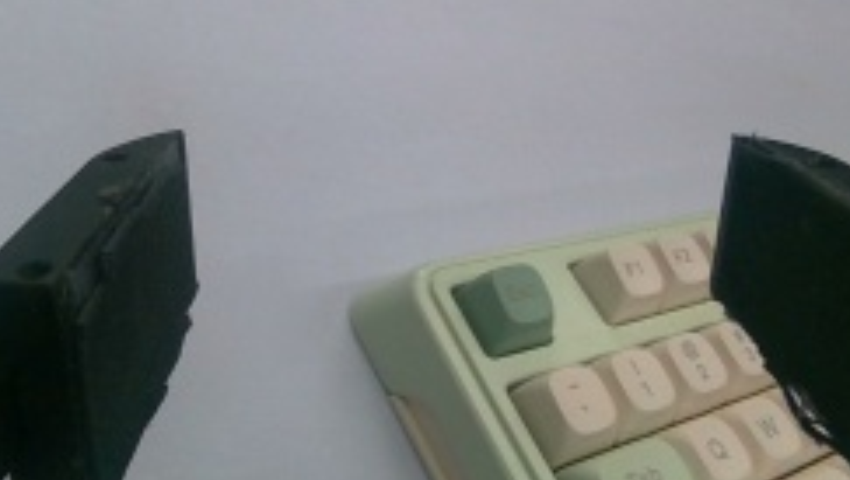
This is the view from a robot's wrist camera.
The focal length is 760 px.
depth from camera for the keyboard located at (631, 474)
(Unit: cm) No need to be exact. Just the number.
15
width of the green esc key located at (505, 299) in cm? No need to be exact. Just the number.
2
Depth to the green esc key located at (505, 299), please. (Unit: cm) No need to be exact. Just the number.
17
